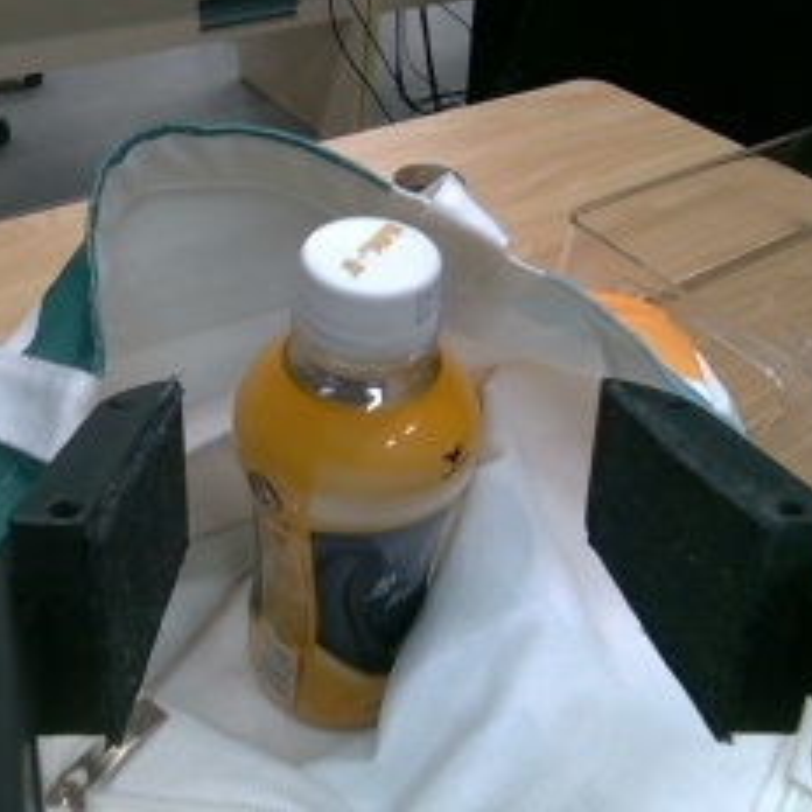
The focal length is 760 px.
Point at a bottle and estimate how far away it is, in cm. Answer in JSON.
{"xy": [355, 400], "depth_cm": 16.3}
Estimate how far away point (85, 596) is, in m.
0.070
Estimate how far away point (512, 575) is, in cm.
22.6
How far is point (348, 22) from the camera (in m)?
1.612
